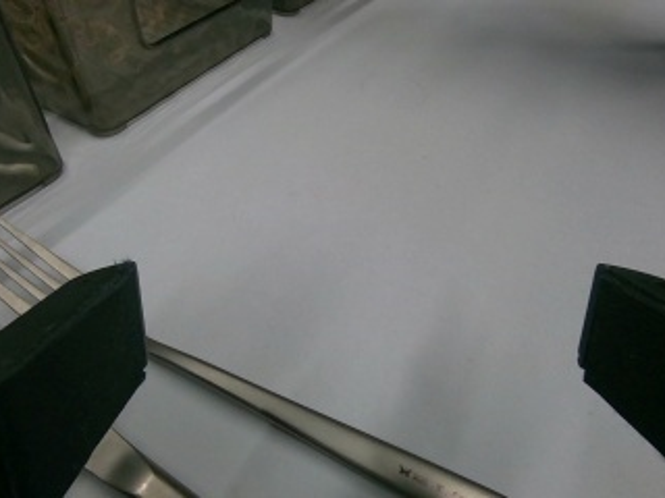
The estimated depth of the fork at (11, 258) from the camera is 16.9 cm.
The distance from the camera to point (551, 28) is 34.8 cm.
When point (208, 256) and point (597, 345) are compared by camera distance, the farther is point (208, 256).
The 3D distance between the fork at (11, 258) and point (208, 256) comes to 7.5 cm.
Given point (242, 279) and point (373, 438), the farther one from the lens is point (242, 279).
